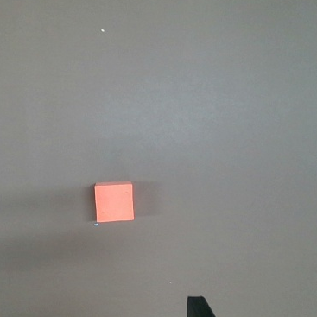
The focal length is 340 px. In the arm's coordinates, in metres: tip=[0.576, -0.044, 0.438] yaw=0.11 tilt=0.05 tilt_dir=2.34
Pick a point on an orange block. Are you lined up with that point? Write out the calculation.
Orange block: pixel (115, 201)
Where the gripper would land: (109, 199)
Offset right in the picture ≈ 0.010 m
Offset up in the picture ≈ -0.003 m
Picture right, in the arm's axes = (cos(yaw), sin(yaw)) = (cos(0.11), sin(0.11)) = (0.994, 0.110)
Picture up, in the arm's axes = (-sin(yaw), cos(yaw)) = (-0.110, 0.994)
Move = offset right × picture right + offset up × picture up = 0.010 × (0.994, 0.110) + (-0.003) × (-0.110, 0.994) = (0.010, -0.002) m
Target = tip + move = (0.576, -0.044) + (0.010, -0.002) = (0.586, -0.046) m
Length of the move = √(0.010² + (-0.002)²) = 0.010 m
Lined up (within 0.02 m)? 0.010 < 0.02, so yes
